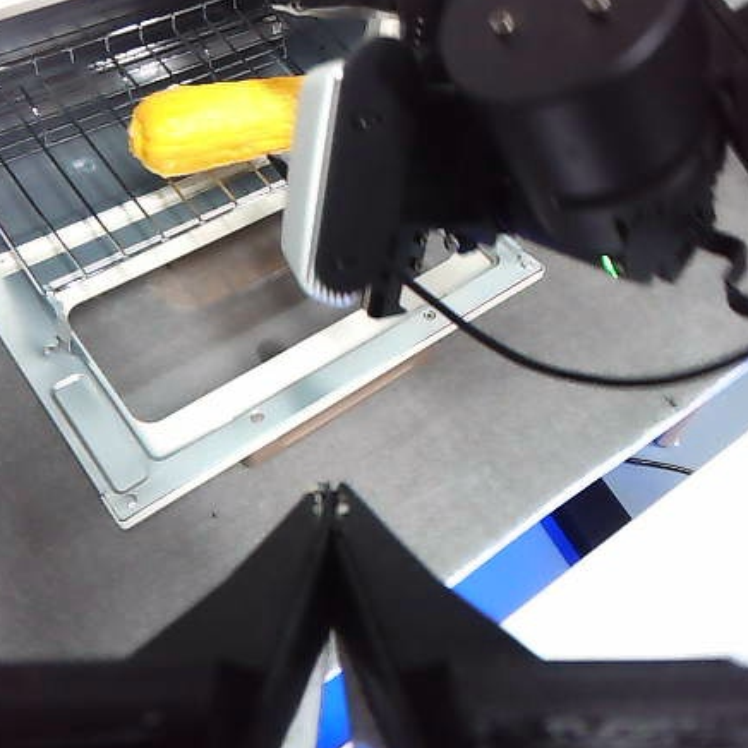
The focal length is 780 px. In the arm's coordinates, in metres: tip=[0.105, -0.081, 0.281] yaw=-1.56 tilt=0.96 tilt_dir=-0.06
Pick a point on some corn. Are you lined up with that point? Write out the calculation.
Corn: pixel (205, 127)
Going straight down, the gripper lands: below the picture
Error right in the picture ≈ -0.051 m
Error up in the picture ≈ 0.283 m
Picture right, in the arm's axes = (cos(yaw), sin(yaw)) = (cos(-1.56), sin(-1.56)) = (0.011, -1.000)
Picture up, in the arm's axes = (-sin(yaw), cos(yaw)) = (1.000, 0.011)
Move = error right × picture right + error up × picture up = -0.051 × (0.011, -1.000) + 0.283 × (1.000, 0.011) = (0.282, 0.054) m
New position = tip + move = (0.105, -0.081) + (0.282, 0.054) = (0.387, -0.027) m
Length of the move = √(0.282² + 0.054²) = 0.287 m
Lined up (within 0.02 m)? 0.287 ≥ 0.02, so no
